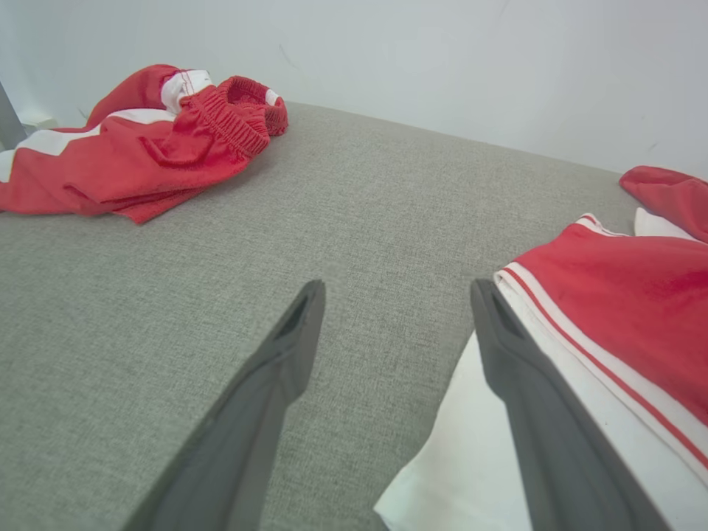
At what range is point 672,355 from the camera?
0.489ft

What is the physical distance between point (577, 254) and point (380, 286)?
11.7 centimetres

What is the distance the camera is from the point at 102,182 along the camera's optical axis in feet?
0.79

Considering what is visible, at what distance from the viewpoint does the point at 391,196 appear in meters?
0.28

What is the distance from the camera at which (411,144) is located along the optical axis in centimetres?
37.1

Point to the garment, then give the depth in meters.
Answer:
(696, 325), 0.154 meters

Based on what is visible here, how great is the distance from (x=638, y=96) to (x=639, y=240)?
43.4 cm

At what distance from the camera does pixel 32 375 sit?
0.17m

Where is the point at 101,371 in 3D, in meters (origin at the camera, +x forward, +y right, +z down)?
(0.173, -0.117, 0.050)

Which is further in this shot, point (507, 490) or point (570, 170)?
point (570, 170)

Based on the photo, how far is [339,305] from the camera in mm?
198

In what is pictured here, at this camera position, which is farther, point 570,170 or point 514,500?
point 570,170

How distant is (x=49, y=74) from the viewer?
0.81 m

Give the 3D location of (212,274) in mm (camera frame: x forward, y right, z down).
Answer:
(214, -81, 6)

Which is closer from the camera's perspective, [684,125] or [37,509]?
[37,509]

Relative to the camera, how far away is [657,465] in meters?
0.13

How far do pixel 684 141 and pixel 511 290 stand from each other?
54.0 cm

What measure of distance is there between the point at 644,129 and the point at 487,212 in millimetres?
439
